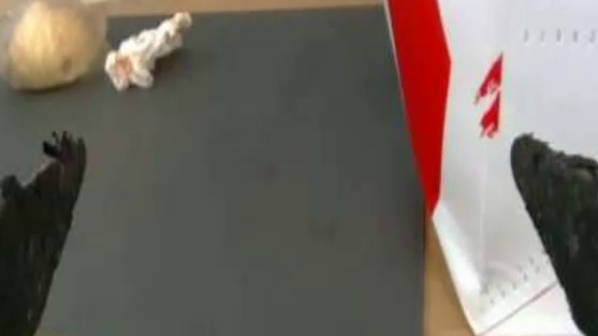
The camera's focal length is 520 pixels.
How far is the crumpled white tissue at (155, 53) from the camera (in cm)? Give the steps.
Actual size: about 7.4 cm
Opposite edges: (108, 78), (181, 40)
Size in the image = sqrt((181 - 108)^2 + (78 - 40)^2) = 82 px
Depth = focal length * actual size / size in the image = 520 * 7.4 / 82 = 46.9 cm
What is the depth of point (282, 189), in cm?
30.6
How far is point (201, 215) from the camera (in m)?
0.296
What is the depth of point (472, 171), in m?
0.200
